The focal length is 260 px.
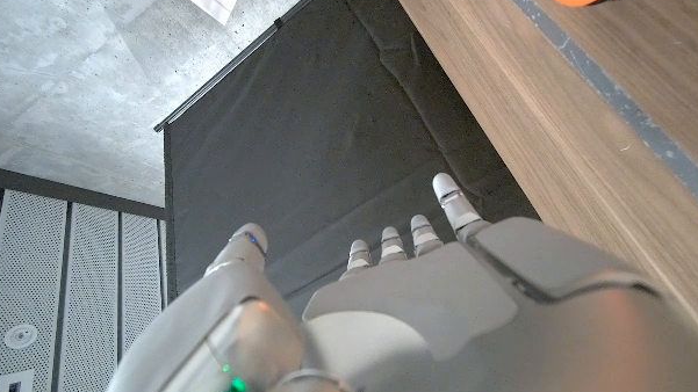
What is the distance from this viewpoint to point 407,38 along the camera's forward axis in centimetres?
63.5

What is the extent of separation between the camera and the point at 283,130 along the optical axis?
2.329 feet

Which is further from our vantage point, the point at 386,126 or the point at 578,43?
the point at 386,126

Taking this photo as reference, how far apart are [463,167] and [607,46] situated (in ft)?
1.063

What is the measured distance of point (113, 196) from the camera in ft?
4.352

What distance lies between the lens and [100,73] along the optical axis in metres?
0.874

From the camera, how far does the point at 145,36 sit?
83.2 cm

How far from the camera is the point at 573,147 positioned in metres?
0.281

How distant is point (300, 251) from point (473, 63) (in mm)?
466

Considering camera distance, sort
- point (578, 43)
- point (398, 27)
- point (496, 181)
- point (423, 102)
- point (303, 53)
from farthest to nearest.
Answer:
point (303, 53)
point (398, 27)
point (423, 102)
point (496, 181)
point (578, 43)

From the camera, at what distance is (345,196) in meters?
0.574

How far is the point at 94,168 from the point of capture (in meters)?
1.161

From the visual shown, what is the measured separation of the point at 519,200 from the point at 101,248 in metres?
1.598

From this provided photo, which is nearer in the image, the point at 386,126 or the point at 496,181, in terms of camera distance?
the point at 496,181

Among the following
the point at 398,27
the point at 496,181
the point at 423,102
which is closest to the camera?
the point at 496,181

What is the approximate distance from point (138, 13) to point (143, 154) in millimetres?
610

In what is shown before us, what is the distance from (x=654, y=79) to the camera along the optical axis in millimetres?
175

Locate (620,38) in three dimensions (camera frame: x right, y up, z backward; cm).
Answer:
(19.5, 10.4, -18.5)

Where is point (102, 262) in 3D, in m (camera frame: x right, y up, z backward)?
(-1.081, -0.270, -1.143)

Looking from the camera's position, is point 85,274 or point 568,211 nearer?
point 568,211

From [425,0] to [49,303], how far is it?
150.6 cm

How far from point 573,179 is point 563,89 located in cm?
10.5

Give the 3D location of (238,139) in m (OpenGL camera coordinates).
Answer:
(-0.330, 0.155, -0.778)
